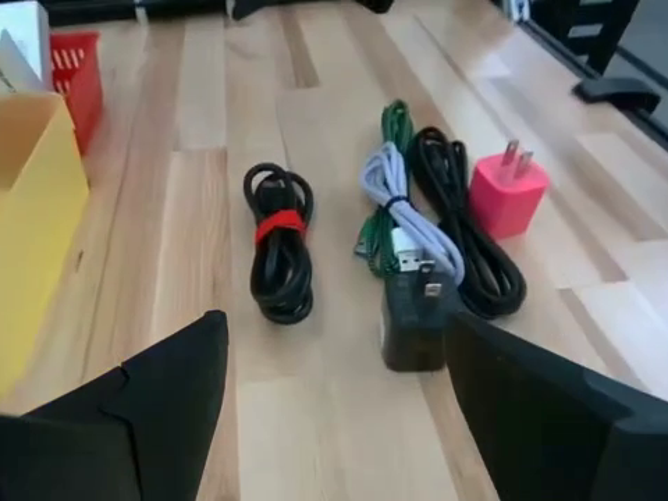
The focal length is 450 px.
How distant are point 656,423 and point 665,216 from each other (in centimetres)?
29.7

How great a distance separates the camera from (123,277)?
259mm

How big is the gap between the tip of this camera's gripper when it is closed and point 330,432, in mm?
109

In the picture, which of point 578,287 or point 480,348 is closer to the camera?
point 480,348

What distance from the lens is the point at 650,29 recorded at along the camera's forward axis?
2.461 meters

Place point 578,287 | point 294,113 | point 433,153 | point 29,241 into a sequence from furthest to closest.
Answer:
point 294,113 > point 433,153 > point 578,287 > point 29,241

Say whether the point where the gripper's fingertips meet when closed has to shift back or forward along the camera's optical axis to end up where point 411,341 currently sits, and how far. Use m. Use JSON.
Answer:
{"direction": "forward", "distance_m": 0.092}

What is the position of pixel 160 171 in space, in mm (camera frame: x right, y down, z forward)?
(-130, -59, 328)

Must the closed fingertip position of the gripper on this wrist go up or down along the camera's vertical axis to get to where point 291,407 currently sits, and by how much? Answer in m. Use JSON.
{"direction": "down", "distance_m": 0.052}

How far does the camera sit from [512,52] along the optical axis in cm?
46.5

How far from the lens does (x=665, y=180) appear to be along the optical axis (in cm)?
32.6

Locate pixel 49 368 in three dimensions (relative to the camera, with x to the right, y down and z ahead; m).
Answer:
(-0.145, 0.060, 0.217)

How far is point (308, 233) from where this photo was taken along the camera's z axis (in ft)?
0.938

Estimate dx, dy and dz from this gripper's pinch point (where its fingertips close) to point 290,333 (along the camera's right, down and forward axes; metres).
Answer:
(-0.025, 0.023, 0.126)

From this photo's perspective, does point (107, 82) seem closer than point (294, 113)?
No

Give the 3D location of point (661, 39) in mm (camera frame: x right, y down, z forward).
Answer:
(1634, -1055, 2378)

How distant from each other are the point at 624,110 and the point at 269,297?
34.8 cm

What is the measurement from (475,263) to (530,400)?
0.578 feet

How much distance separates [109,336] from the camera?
231mm

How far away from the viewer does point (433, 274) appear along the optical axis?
213 millimetres

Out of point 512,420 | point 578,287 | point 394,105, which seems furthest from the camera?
point 394,105

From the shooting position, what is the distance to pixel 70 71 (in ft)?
1.217

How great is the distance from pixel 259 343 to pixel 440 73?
1.076 feet

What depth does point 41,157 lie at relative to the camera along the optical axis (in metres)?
0.236

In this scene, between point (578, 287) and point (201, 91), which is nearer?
point (578, 287)

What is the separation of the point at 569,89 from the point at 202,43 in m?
0.368

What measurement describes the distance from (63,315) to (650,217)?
14.19 inches
